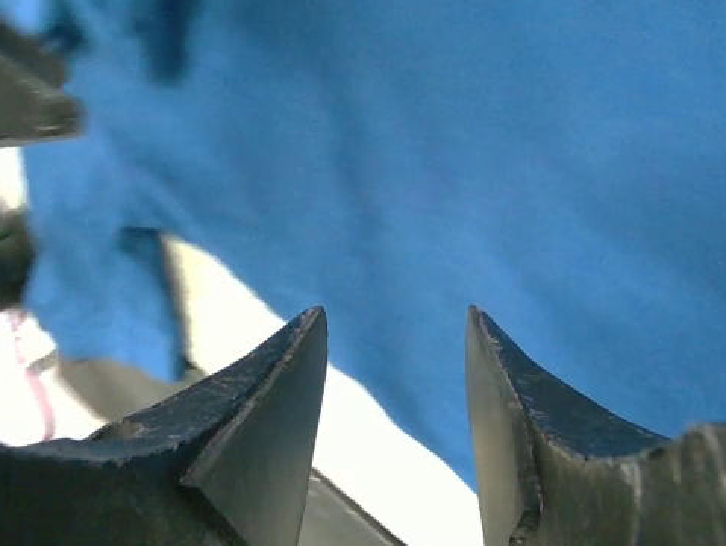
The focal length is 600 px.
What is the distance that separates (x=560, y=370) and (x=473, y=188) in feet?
0.248

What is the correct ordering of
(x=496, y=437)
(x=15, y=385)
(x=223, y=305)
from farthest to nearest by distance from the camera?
(x=15, y=385) → (x=223, y=305) → (x=496, y=437)

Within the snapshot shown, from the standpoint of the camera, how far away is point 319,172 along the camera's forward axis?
0.269m

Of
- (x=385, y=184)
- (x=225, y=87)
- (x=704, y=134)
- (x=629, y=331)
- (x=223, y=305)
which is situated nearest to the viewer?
(x=704, y=134)

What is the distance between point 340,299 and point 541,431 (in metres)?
0.213

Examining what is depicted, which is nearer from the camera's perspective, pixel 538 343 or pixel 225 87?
pixel 538 343

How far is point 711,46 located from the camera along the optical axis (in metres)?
0.157

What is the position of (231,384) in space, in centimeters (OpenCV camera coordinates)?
(-2.1, 1.8, 9.8)

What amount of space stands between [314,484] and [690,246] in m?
0.241

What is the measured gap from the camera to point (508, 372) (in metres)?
0.099

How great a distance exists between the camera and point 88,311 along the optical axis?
43.0cm

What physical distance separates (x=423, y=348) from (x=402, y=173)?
0.076m

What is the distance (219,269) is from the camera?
0.341 meters

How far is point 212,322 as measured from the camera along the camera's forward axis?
0.360 metres

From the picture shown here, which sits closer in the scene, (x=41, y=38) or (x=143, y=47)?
(x=143, y=47)

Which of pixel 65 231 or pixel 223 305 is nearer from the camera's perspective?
pixel 223 305

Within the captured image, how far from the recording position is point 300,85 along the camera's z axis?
260mm

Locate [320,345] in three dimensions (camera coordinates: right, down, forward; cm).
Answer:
(-1.0, 1.7, 14.4)

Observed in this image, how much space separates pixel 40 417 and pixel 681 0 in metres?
0.630

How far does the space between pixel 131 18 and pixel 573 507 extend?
0.311 m

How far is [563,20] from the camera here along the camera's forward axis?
18.1 centimetres

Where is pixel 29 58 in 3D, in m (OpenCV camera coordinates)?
(-0.132, -0.086, 0.244)

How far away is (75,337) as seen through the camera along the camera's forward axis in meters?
0.457
